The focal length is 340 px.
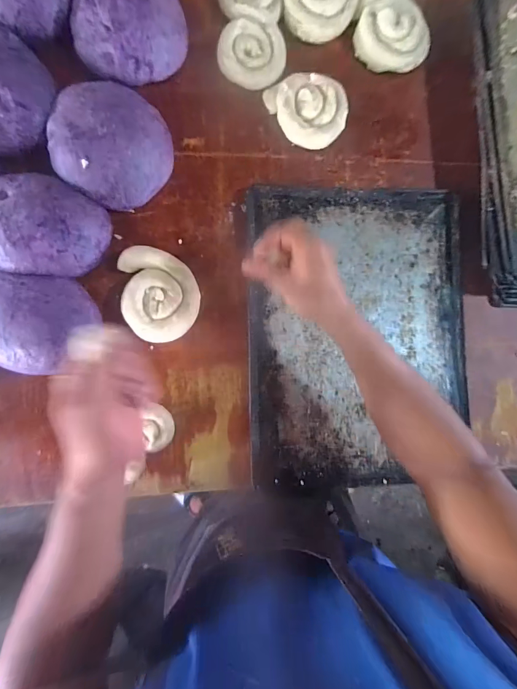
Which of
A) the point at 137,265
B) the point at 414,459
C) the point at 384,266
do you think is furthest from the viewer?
the point at 384,266

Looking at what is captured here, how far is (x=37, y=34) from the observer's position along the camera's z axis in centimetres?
46.6

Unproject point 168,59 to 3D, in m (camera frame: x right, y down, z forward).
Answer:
(-0.127, -0.402, 0.485)

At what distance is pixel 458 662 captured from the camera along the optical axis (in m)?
0.192

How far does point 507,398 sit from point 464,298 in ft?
0.562

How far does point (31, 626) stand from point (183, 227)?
0.476 m

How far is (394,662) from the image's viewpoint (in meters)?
0.203

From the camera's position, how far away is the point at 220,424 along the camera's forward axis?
1.661 ft

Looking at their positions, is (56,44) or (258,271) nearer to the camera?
(258,271)

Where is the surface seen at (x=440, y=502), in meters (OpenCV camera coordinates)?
(0.179, 0.156, 0.339)

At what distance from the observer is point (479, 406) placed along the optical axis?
54.0 centimetres

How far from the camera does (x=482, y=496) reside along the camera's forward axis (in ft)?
1.009

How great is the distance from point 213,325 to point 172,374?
95 millimetres

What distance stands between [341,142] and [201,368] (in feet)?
1.337

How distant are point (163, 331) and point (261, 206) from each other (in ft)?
0.766

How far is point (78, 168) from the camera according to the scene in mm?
446

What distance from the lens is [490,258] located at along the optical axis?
0.508 m

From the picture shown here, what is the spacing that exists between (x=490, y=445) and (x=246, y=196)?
529mm

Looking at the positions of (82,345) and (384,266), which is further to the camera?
(384,266)

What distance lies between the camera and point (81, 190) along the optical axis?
1.482 feet

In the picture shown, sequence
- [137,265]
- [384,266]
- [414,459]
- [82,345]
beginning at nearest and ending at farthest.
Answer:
[82,345]
[414,459]
[137,265]
[384,266]

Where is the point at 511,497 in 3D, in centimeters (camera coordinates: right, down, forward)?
(23.0, 14.0, 31.3)

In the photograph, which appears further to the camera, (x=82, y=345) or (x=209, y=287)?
(x=209, y=287)
